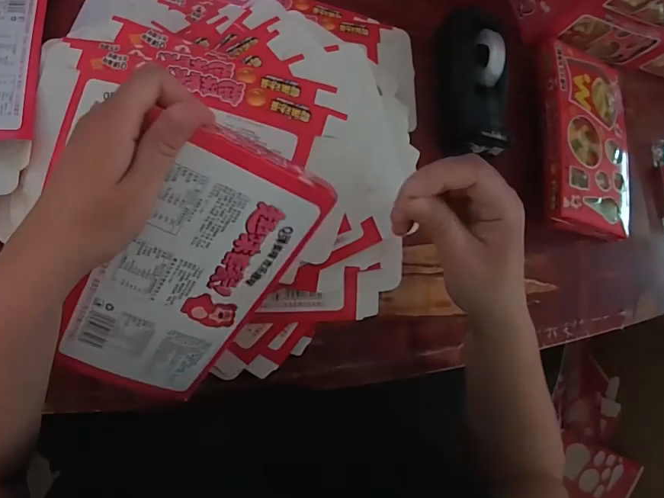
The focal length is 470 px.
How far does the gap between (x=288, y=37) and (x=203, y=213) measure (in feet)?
0.614

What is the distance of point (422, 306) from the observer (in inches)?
17.81

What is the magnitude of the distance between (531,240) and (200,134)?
0.443m

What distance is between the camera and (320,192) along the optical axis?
0.279m

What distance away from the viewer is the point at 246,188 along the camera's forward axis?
10.25 inches

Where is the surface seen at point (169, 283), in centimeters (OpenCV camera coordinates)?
(-10.1, 2.1, 28.1)

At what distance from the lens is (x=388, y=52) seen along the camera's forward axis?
46.1 centimetres

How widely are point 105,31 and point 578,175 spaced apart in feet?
1.592

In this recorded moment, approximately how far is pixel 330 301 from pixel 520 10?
1.407ft

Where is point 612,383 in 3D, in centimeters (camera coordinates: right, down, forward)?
(71.2, 29.6, 96.6)

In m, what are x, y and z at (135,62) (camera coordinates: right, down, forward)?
(-0.152, -0.158, 0.341)

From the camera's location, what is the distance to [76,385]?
375 millimetres

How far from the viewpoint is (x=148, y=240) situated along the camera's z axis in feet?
0.862

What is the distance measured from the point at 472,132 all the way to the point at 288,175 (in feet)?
0.811

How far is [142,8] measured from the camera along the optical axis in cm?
40.8

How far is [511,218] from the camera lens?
0.852ft

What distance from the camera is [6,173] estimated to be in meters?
0.325
